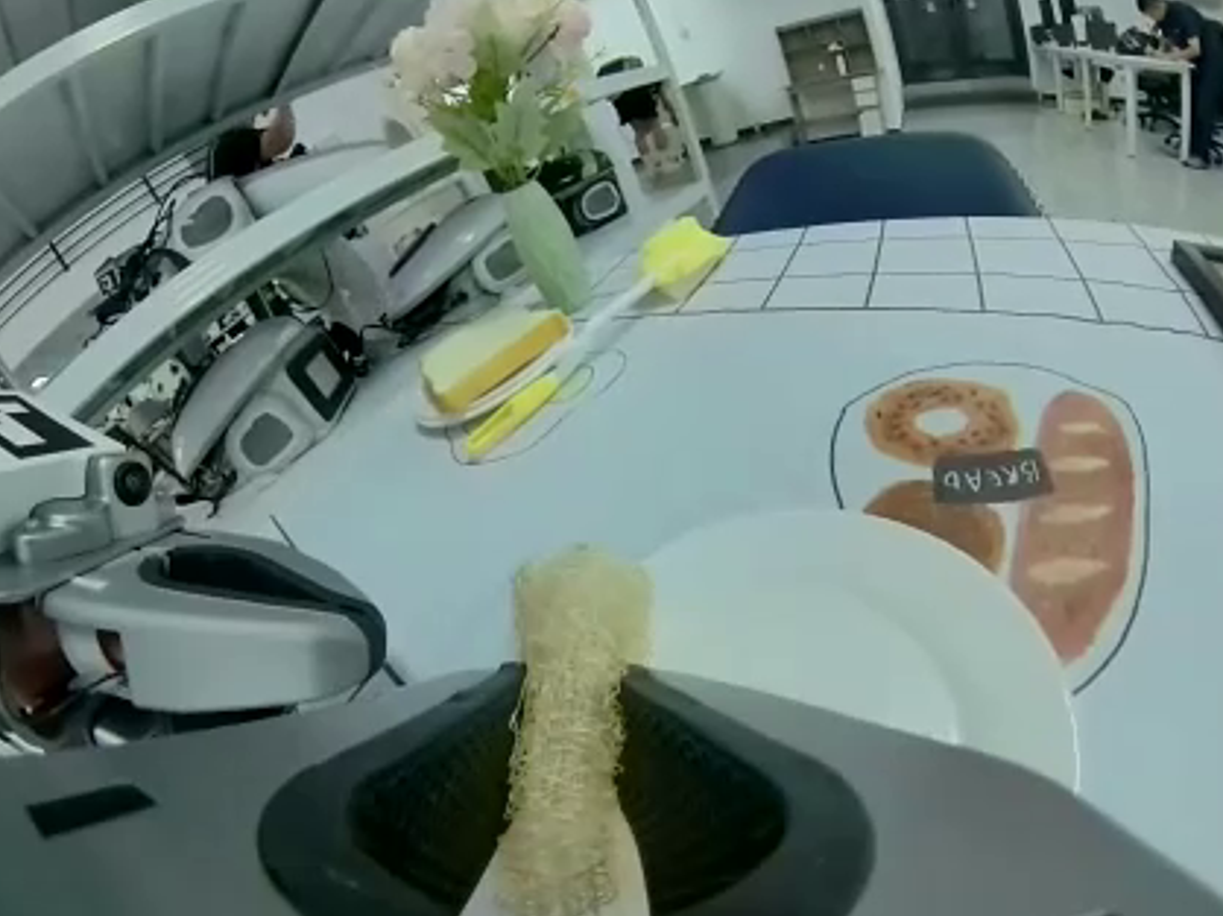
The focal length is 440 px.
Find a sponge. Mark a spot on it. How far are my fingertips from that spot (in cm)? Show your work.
Where the fingertips would meet: at (545, 660), depth: about 10.7 cm
Sponge: at (487, 352), depth: about 31.9 cm
Ahead = object depth - fingertip depth = 31.9 - 10.7 = 21.2 cm
Right of the fingertips: about -5.6 cm
Down from the fingertips: about -12.7 cm
Straight-line distance = sqrt(ahead^2 + right^2 + down^2) = sqrt(21.2^2 + (-5.6)^2 + (-12.7)^2) = 25.3 cm
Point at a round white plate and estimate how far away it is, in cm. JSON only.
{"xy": [844, 613], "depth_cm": 12.0}
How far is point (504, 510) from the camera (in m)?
0.24
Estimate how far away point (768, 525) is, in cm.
15.0
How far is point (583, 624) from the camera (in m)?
0.10
